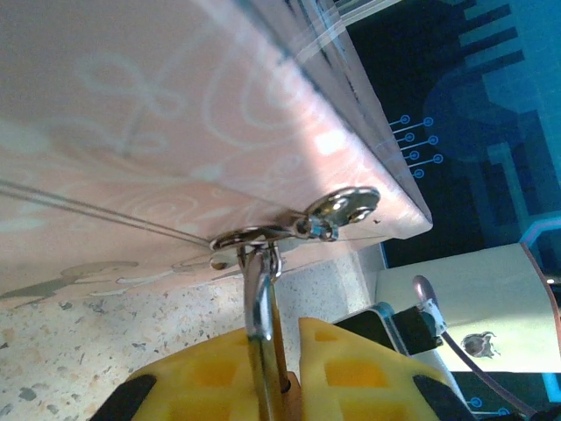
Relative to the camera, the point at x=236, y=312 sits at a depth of 19.6 cm.
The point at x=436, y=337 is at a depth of 18.6 cm.
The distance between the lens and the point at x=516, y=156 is 58.4 cm.
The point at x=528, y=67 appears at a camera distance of 57.7 cm.
